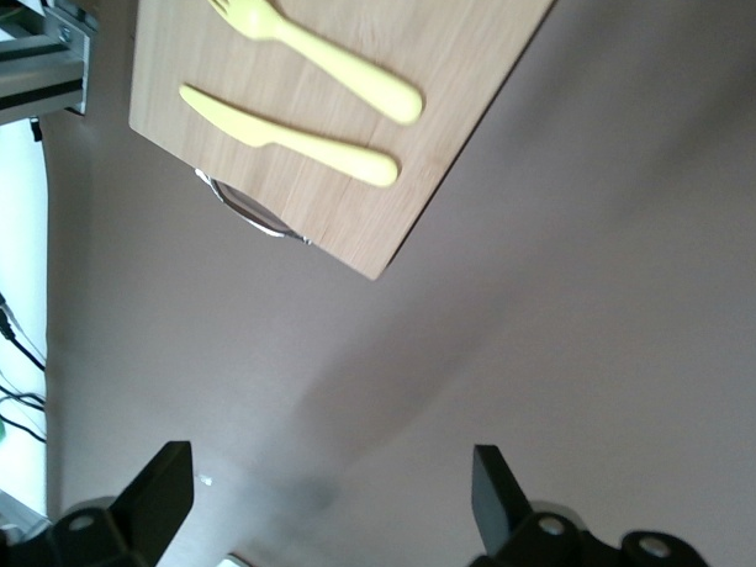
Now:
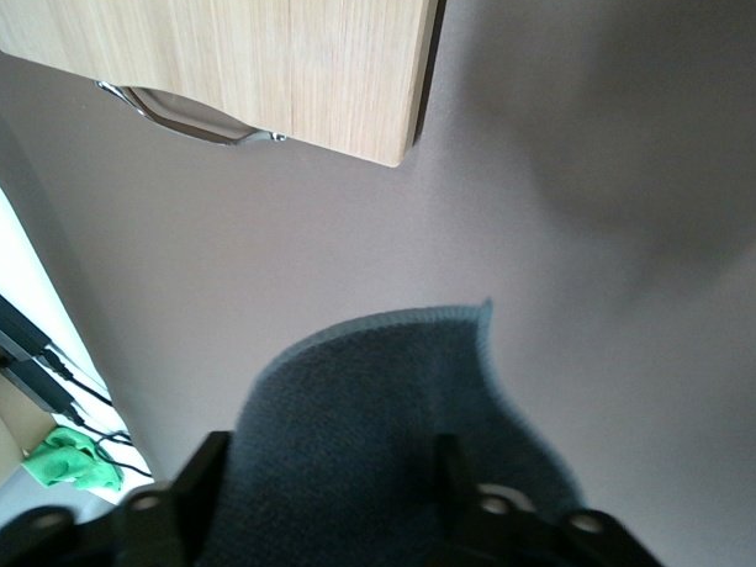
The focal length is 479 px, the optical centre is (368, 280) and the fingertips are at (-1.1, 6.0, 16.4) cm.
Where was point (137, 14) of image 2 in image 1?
[248, 155]
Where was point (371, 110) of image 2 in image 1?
[370, 250]
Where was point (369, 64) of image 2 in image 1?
[377, 230]
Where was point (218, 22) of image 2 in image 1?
[299, 180]
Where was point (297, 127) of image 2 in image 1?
[324, 242]
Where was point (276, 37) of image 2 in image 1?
[331, 200]
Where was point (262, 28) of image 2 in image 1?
[324, 193]
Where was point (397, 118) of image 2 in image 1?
[383, 259]
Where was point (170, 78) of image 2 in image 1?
[252, 190]
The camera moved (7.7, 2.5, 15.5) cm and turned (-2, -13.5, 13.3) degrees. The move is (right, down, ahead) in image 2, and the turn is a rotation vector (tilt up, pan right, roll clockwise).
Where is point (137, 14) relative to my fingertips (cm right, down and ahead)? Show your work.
Match in image 1: (248, 155)
Lens distortion: small
With the camera's turn undone = (248, 155) rotated by (2, 13.5, -13.3) degrees = (335, 159)
Shift in x = 335 - 137 = 198 px
Pixels from centre = 335 - 368 = -33 px
Depth = (focal length · move right - pixels from centre · move ahead) / shift = (479 · 7.7 - (-33) · 15.5) / 198 = (3688.3 - (-511.5)) / 198 = 4199.8 / 198 = 21.2 cm
Right of the camera ≈ -10.4 cm
Down from the camera ≈ -12.0 cm
Offset = (right, down, depth) - fingertips = (-10.4, -12.0, 21.2) - (-1.1, 6.0, 16.4) = (-9.3, -18.0, 4.8) cm
Between the fingers? no
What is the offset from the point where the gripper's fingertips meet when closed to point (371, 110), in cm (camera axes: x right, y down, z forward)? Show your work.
Match in image 1: (370, 250)
Lens distortion: small
With the camera's turn undone = (370, 250) rotated by (2, 13.5, -13.3) degrees = (475, 219)
Shift in y = 219 - 110 = 109 px
Pixels from centre = 219 - 280 = -61 px
Depth = (focal length · move down - pixels from centre · move ahead) / shift = (479 · 2.5 - (-61) · 15.5) / 109 = (1197.5 - (-945.5)) / 109 = 2143 / 109 = 19.7 cm
Right of the camera = (x - centre x) · depth / focal length = (371 - 368) · 19.7 / 479 = 0.1 cm
Down from the camera = (y - centre y) · depth / focal length = (110 - 280) · 19.7 / 479 = -7.0 cm
Offset = (right, down, depth) - fingertips = (0.1, -7.0, 19.7) - (-1.1, 6.0, 16.4) = (1.2, -13.0, 3.3) cm
Between the fingers? no
